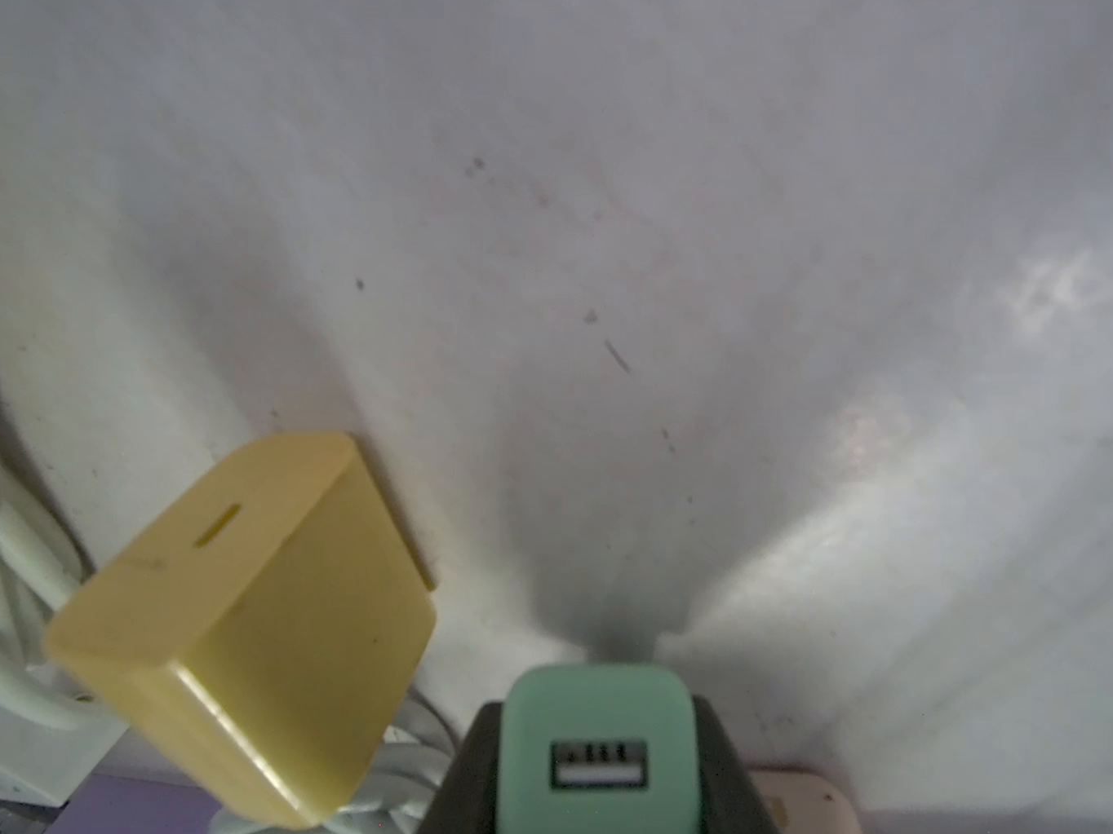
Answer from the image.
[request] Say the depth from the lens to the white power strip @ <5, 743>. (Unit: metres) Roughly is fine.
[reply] about 0.19 metres
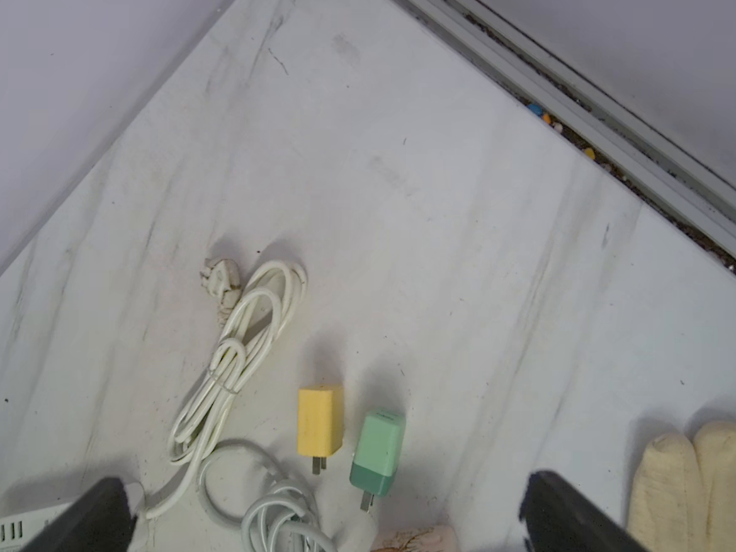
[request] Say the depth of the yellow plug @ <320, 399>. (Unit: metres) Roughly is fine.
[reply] about 0.30 metres
